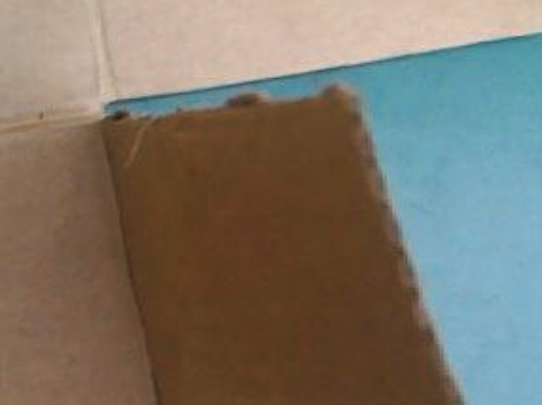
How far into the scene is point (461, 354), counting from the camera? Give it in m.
0.198
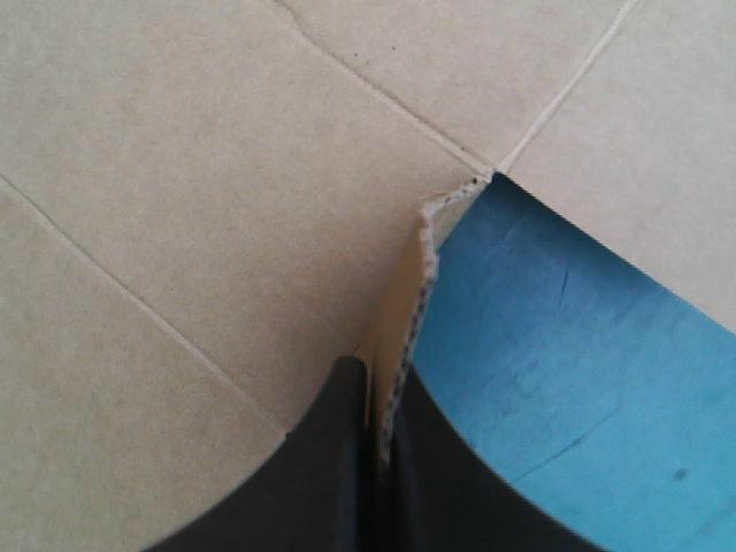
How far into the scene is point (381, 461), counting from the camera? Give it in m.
0.092
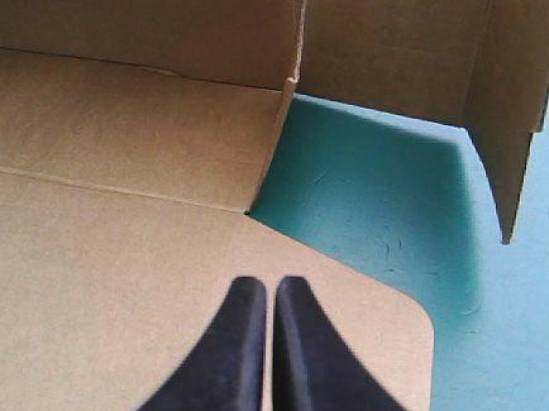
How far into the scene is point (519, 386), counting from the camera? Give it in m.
0.263
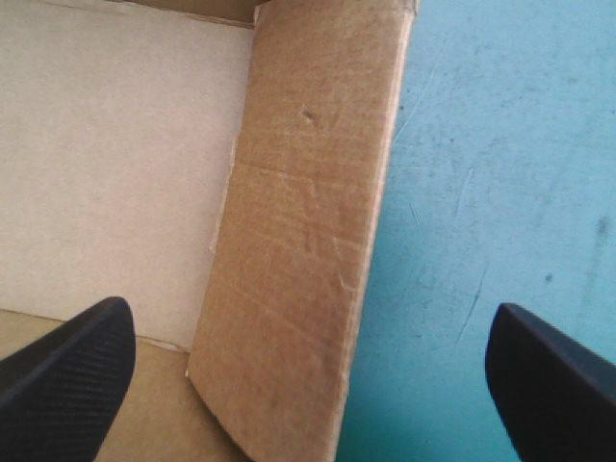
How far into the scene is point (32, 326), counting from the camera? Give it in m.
0.251
